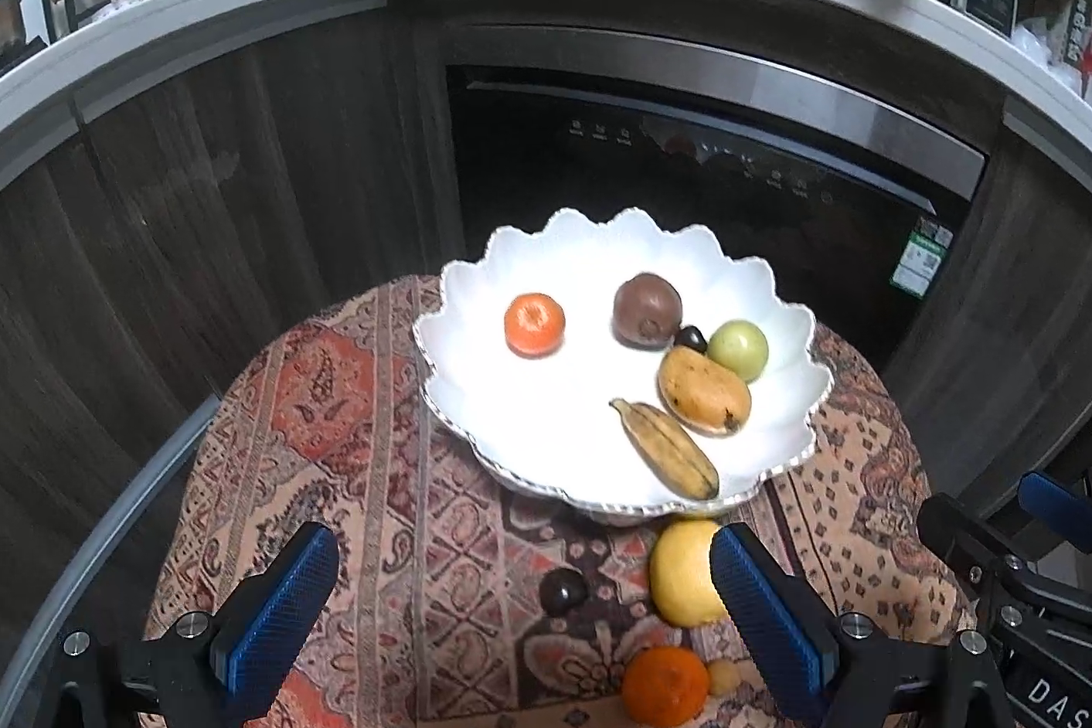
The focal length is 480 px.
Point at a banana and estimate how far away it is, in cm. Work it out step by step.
Location: (669, 441)
Endpoints: (646, 463), (685, 431)
Size in pixels = √((685 - 646)² + (463 - 431)²) = 50 px
Actual size ≈ 3.1 cm
Distance from the camera = focal length × actual size / size in pixels = 480 × 3.1 / 50 = 29.8 cm
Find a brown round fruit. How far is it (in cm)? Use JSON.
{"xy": [648, 311], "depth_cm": 34.3}
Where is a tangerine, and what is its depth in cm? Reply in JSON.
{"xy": [534, 323], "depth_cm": 35.1}
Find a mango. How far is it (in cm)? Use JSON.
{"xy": [704, 391], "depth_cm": 30.3}
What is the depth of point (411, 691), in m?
0.222
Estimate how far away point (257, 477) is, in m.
0.312
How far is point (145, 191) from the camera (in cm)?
27.8
